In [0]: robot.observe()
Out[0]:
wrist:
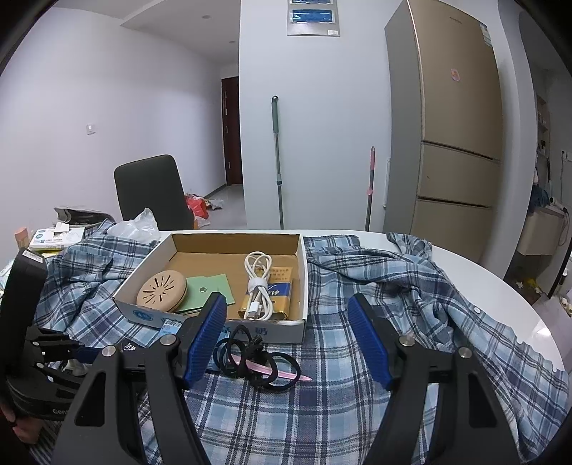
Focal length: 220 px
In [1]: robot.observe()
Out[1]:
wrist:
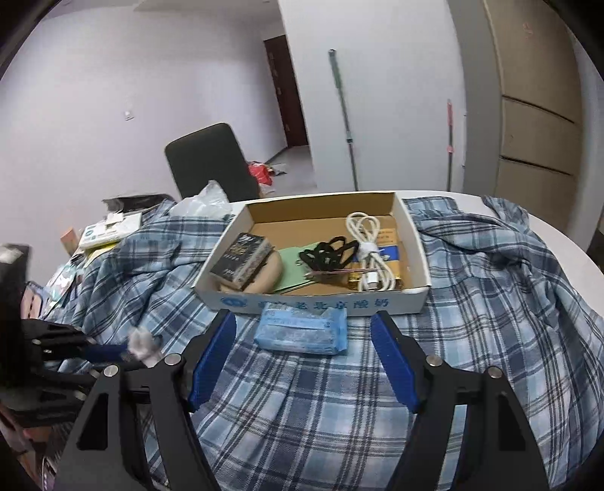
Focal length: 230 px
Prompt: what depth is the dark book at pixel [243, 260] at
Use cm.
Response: 24.1 cm

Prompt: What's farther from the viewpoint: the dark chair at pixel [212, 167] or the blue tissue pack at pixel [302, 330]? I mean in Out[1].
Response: the dark chair

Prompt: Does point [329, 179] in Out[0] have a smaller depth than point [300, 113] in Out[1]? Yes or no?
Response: yes

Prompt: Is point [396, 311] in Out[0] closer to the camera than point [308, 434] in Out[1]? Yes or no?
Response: no

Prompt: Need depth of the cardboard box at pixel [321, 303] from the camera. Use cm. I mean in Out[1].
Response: 20.6 cm

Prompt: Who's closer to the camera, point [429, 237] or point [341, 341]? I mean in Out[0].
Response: point [341, 341]

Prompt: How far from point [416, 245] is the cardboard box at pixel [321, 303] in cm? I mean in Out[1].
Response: 12.0 cm

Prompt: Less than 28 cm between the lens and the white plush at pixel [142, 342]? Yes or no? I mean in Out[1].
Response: yes

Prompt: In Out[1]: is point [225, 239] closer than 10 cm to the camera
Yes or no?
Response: no

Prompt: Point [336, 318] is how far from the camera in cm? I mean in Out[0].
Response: 25.1 cm

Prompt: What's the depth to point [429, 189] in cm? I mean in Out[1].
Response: 123.6 cm

